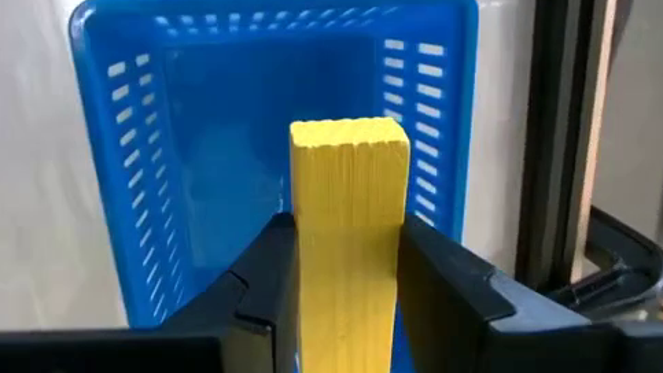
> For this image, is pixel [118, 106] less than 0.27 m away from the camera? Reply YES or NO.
YES.
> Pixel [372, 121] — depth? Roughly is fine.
0.10 m.
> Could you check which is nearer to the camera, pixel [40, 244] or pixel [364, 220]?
Pixel [364, 220].
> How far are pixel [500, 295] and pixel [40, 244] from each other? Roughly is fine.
0.19 m.
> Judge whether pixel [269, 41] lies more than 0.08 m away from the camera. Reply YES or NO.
YES.
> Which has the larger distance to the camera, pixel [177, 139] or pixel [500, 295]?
Pixel [177, 139].
